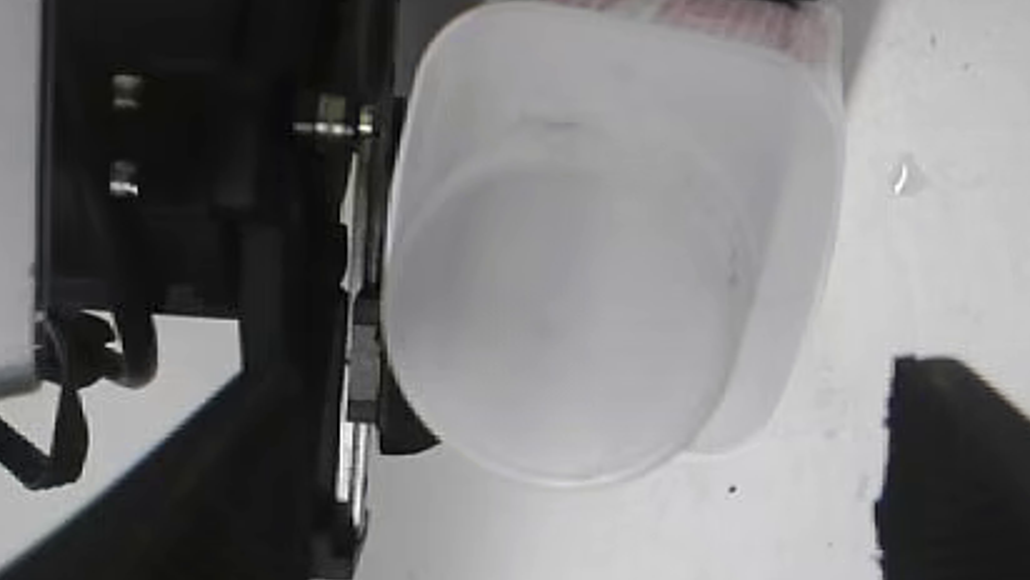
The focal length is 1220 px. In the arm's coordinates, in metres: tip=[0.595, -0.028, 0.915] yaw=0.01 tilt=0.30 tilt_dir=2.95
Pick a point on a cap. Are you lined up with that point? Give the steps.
Cap: at (568, 301)
Going straight down, the gripper lands at: (625, 403)
Offset right in the picture ≈ -0.007 m
Offset up in the picture ≈ 0.011 m
Picture right, in the arm's axes = (cos(yaw), sin(yaw)) = (cos(0.01), sin(0.01)) = (1.000, 0.010)
Picture up, in the arm's axes = (-sin(yaw), cos(yaw)) = (-0.010, 1.000)
Move = offset right × picture right + offset up × picture up = -0.007 × (1.000, 0.010) + 0.011 × (-0.010, 1.000) = (-0.007, 0.011) m
Goal = tip + move = (0.595, -0.028) + (-0.007, 0.011) = (0.588, -0.017) m
Distance to move = √((-0.007)² + 0.011²) = 0.013 m
Lined up (within 0.02 m)? 0.013 < 0.02, so yes
